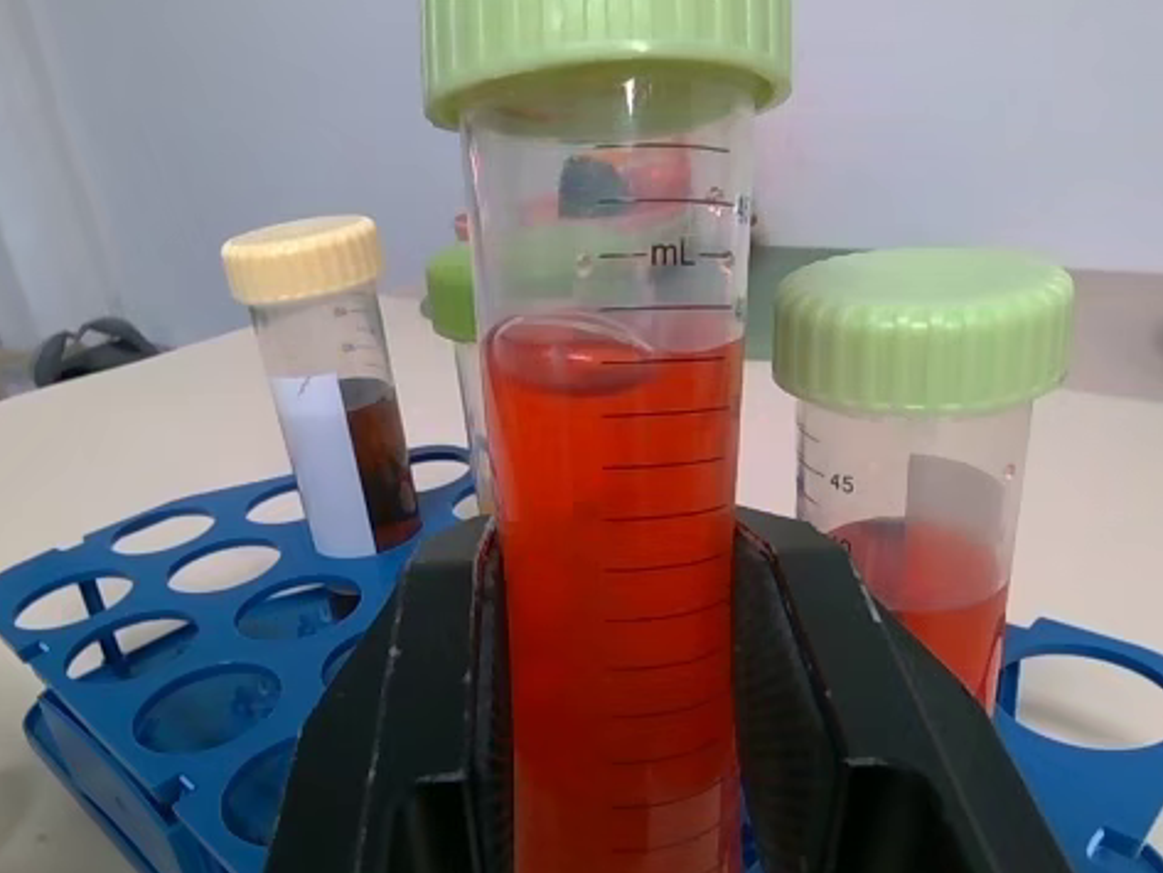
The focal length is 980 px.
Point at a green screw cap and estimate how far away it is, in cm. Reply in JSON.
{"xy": [891, 330], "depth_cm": 10.0}
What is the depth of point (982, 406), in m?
0.10
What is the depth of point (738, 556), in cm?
10.0
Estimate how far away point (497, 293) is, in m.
0.09
